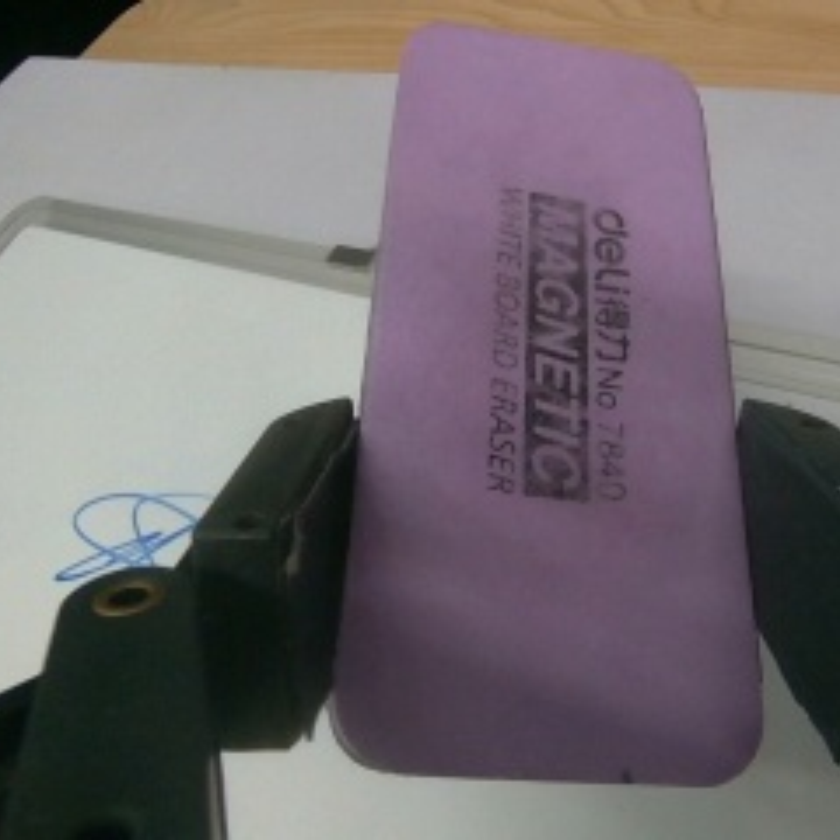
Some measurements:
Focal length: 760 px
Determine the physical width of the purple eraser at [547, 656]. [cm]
4.7 cm.

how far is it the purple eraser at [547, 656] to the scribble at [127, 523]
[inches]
7.8 in.

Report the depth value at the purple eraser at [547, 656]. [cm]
8.5 cm.

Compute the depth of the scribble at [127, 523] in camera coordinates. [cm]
24.3 cm.

